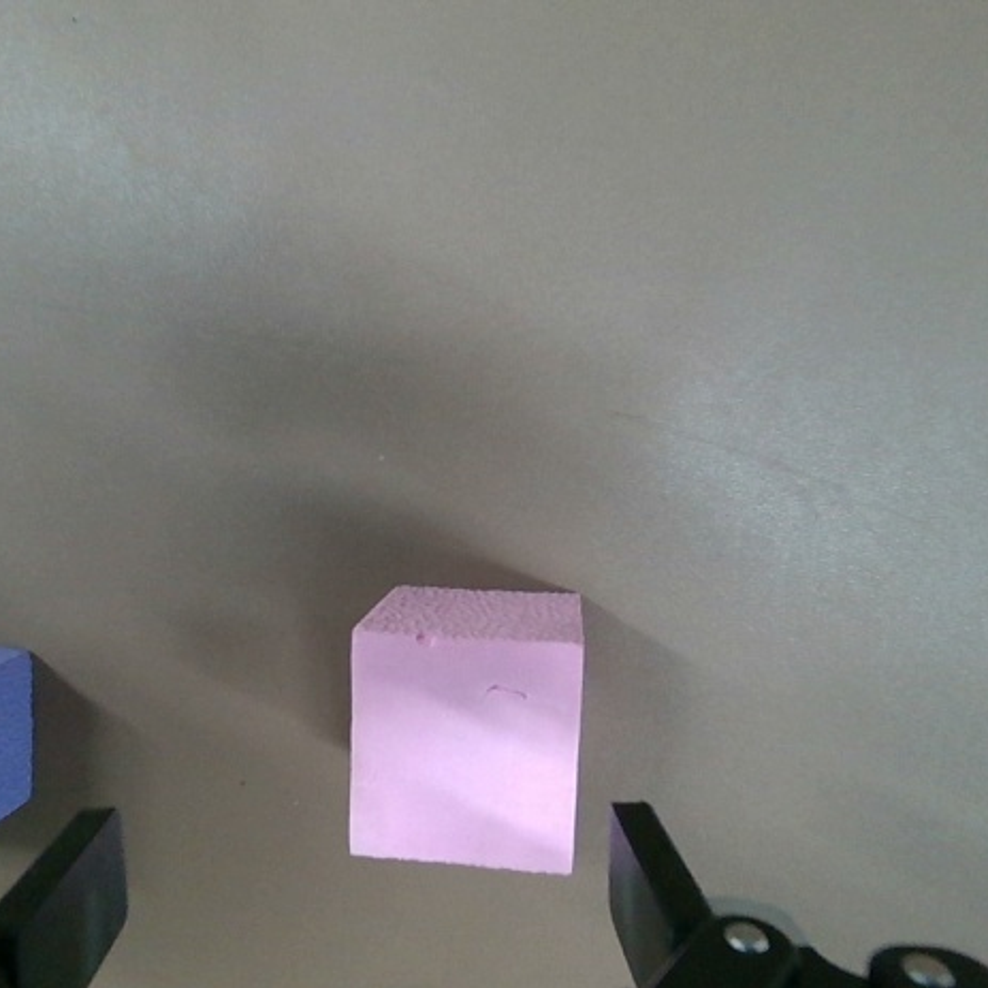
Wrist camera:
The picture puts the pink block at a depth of 21.4 cm.
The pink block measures 5.9 cm across.
